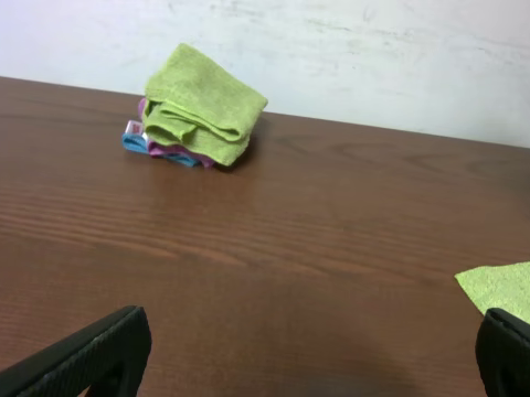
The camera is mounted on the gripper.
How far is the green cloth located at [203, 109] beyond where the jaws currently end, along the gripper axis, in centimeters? Approximately 33.7 centimeters.
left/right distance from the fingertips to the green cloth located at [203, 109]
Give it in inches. For the green cloth located at [203, 109]: 4.8 inches to the left.
